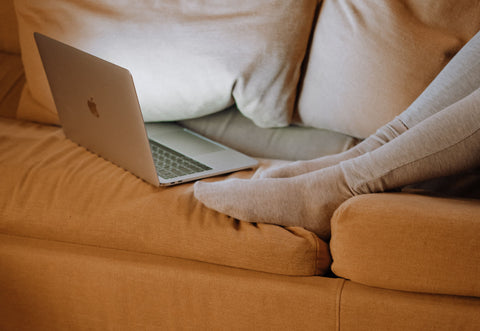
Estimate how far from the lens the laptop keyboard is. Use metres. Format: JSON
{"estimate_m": 1.38}
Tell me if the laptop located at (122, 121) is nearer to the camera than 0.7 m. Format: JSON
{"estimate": false}
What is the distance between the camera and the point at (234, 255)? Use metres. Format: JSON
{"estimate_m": 1.20}
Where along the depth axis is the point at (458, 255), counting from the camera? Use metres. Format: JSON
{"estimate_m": 1.09}
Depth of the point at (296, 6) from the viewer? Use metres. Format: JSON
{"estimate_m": 1.45}
